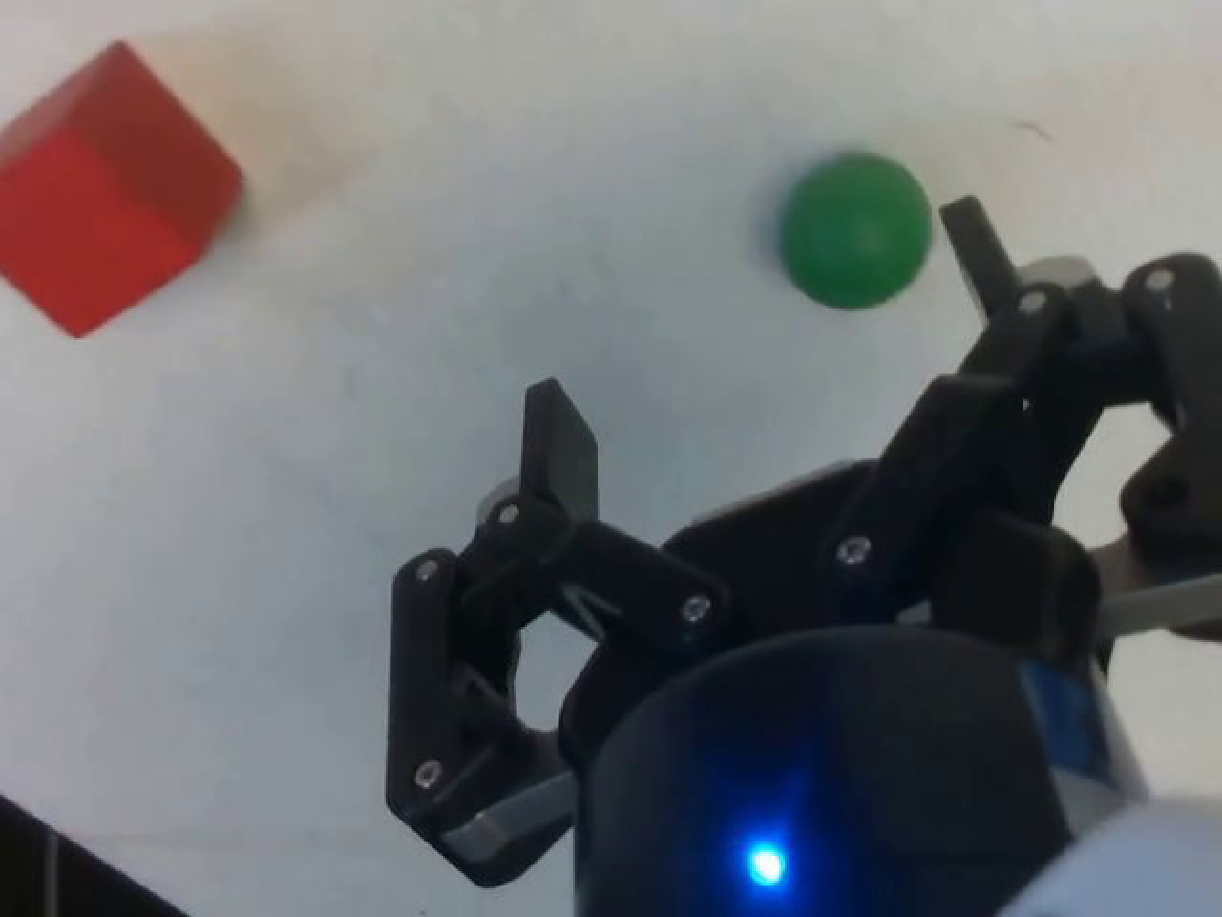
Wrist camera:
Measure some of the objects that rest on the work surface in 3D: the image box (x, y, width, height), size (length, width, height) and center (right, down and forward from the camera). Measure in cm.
1. green ball: [781, 153, 151, 156], [3.9, 3.3, 3.8], [6.8, -6.9, 33.0] cm

